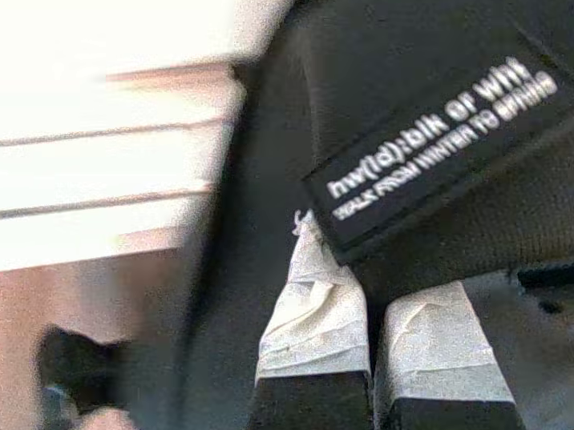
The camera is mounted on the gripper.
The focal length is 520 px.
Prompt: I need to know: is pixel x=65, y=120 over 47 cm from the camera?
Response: nope

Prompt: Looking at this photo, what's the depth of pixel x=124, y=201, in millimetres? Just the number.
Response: 318

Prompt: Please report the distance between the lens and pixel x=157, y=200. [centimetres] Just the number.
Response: 31.9

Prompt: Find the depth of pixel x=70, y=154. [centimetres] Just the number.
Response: 31.4

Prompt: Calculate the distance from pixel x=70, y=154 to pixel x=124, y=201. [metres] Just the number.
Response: 0.041

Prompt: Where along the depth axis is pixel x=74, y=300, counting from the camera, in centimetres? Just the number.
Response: 38.3

